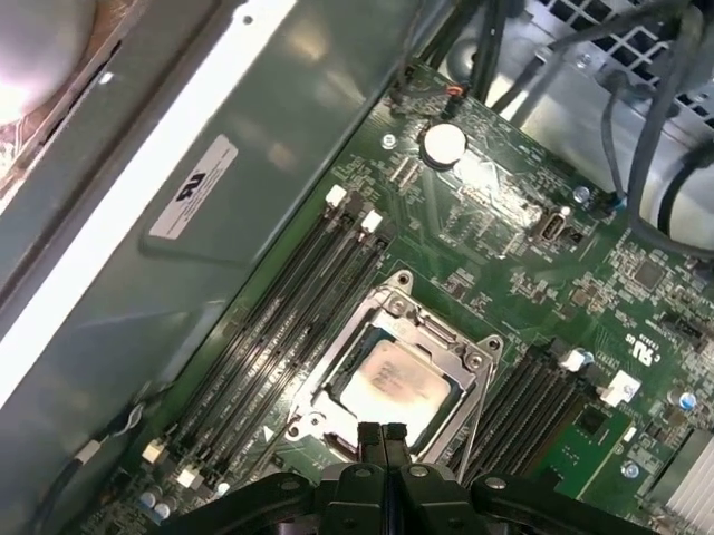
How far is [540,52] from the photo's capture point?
0.765ft

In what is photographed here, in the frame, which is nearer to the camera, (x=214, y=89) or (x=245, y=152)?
(x=214, y=89)

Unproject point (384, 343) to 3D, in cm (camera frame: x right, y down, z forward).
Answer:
(1.4, 3.4, 21.3)

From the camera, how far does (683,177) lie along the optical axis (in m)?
0.23

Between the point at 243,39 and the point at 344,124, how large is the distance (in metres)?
0.14

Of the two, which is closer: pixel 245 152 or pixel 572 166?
pixel 245 152

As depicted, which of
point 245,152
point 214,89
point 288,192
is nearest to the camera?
point 214,89

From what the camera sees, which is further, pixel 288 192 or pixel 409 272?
pixel 409 272

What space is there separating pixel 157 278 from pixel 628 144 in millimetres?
242

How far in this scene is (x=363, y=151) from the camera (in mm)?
223

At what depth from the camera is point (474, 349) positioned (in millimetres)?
216

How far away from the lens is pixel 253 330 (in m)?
0.22

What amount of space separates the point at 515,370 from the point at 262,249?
0.455 feet

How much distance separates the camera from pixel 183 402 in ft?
0.72

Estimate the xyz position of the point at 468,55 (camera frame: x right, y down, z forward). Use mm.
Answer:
(61, -118, 238)

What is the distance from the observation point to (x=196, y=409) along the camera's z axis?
21.9 cm

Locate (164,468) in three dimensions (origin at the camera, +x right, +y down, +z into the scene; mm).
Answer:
(-88, 91, 204)

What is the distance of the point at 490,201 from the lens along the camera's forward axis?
22.3cm

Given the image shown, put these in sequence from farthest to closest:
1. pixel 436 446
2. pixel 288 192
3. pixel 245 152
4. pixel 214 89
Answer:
pixel 436 446, pixel 288 192, pixel 245 152, pixel 214 89

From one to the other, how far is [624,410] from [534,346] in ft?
0.18

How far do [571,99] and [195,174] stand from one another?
0.21 meters

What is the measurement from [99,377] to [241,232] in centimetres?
6.9

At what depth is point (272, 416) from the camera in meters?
0.22
